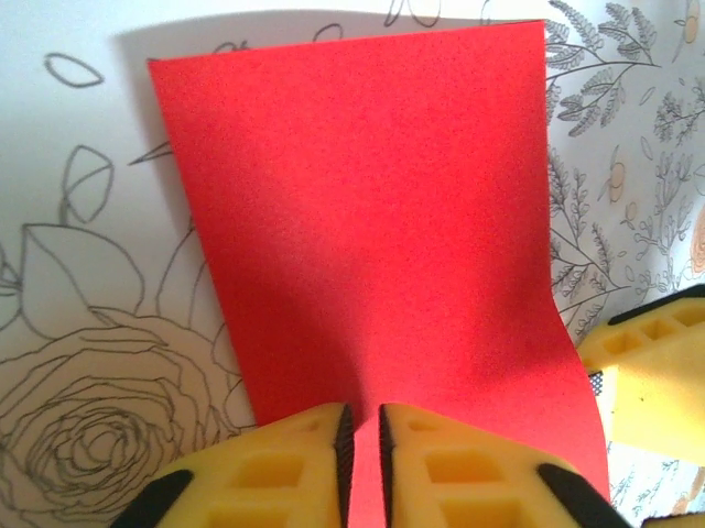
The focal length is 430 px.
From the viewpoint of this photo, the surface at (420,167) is 9 cm away.
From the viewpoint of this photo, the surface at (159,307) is 7 cm away.
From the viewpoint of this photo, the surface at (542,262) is 12 cm away.
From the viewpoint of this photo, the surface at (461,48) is 9 cm away.
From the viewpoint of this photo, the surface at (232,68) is 7 cm away.
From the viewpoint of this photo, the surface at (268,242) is 7 cm away.
